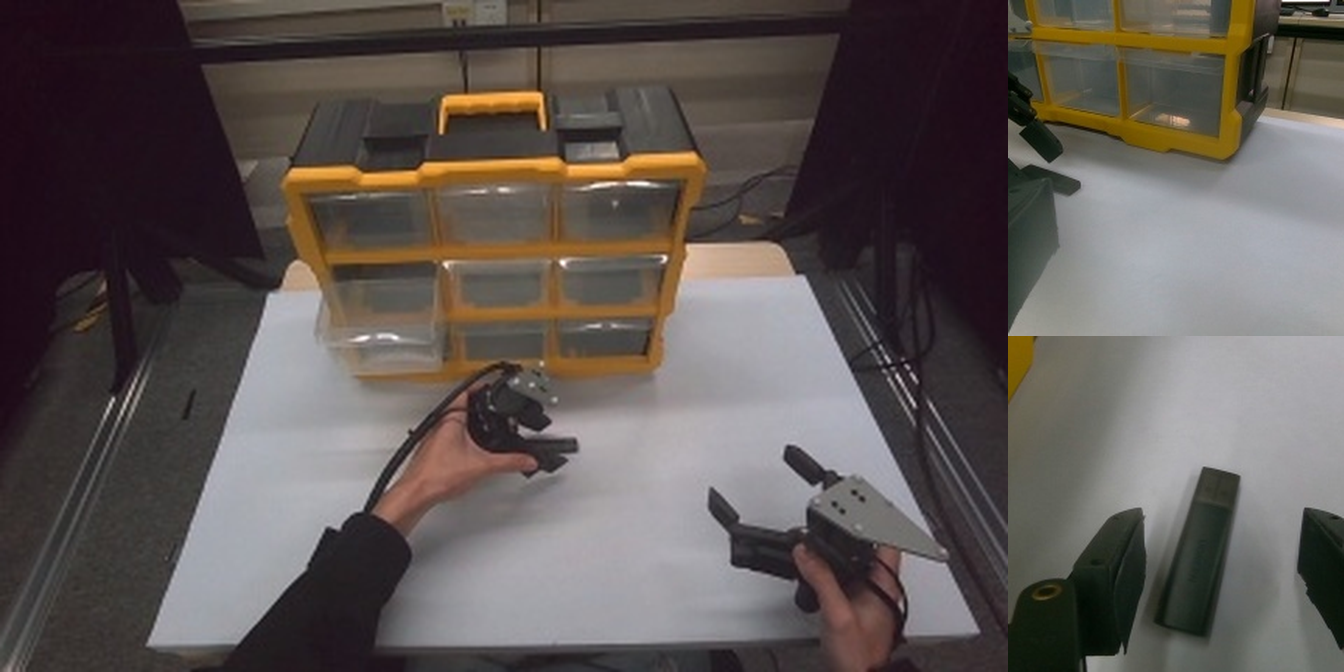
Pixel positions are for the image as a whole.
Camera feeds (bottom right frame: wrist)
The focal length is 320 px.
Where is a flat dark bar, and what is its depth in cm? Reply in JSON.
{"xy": [1199, 551], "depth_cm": 11.3}
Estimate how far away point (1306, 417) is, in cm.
14.5
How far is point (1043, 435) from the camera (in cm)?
13.7
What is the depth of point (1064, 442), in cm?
13.6
